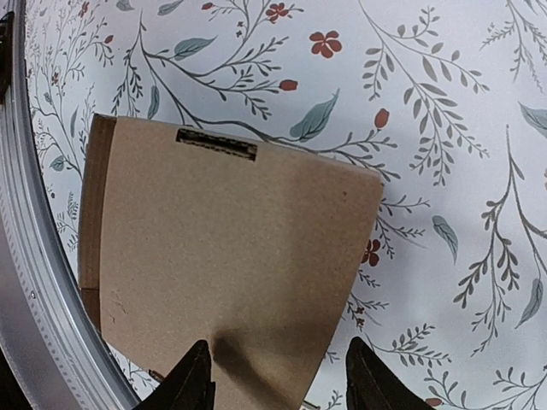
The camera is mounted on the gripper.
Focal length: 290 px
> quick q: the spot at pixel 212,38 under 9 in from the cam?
yep
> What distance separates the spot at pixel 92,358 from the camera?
23.3 cm
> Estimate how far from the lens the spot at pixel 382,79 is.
12.3 cm
